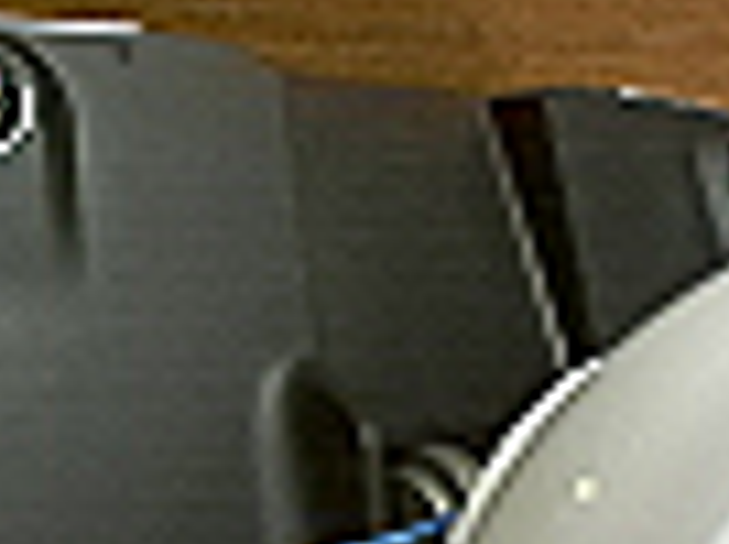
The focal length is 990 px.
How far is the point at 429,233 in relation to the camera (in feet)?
2.099

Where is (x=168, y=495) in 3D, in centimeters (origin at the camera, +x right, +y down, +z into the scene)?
(-9.2, 10.5, 44.9)

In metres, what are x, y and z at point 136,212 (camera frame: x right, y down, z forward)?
(-0.117, -0.031, 0.499)

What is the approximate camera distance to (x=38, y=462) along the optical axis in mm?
430

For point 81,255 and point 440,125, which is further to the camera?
point 440,125

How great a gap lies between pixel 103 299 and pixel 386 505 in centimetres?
16.9

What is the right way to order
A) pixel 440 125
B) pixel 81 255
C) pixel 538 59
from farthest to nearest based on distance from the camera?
pixel 538 59 > pixel 440 125 > pixel 81 255

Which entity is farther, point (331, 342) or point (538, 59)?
point (538, 59)

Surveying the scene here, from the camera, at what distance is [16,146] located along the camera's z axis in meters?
0.479

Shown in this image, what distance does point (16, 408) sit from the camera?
17.18 inches

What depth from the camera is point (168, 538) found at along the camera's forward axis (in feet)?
1.444

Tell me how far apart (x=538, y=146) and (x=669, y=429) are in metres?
0.535

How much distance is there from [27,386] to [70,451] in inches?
1.45

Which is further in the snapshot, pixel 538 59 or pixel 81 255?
pixel 538 59

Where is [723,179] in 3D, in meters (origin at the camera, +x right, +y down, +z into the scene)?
(0.246, -0.062, 0.727)

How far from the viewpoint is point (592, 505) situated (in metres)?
0.156

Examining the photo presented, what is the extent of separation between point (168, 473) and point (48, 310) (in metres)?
0.097

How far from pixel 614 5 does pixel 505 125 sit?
14.09 inches

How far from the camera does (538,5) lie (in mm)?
940

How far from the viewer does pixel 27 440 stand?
432 mm

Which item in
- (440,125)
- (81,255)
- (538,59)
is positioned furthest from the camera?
(538,59)

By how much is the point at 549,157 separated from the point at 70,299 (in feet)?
1.117

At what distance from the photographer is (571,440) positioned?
17.5 centimetres
